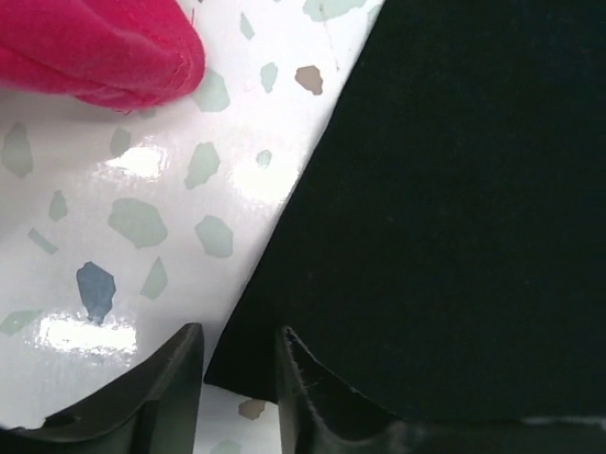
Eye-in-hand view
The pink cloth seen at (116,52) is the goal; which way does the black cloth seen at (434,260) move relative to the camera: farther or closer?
closer
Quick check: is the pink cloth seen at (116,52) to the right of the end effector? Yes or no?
no
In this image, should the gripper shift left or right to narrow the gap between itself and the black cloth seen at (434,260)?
right
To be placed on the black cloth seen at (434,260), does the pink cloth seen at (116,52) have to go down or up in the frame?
down
